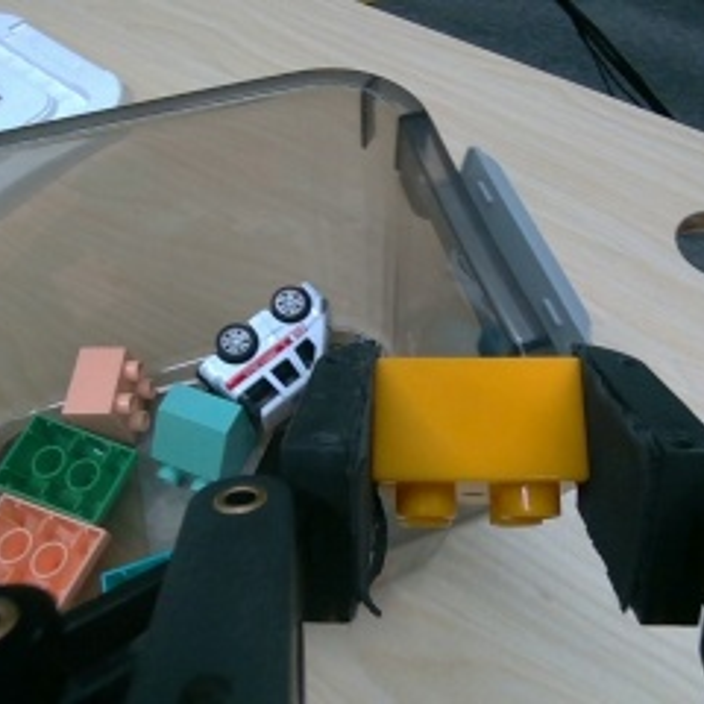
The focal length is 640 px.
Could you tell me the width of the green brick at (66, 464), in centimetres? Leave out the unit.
3.2

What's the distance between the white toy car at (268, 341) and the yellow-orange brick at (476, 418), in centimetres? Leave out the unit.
18.1

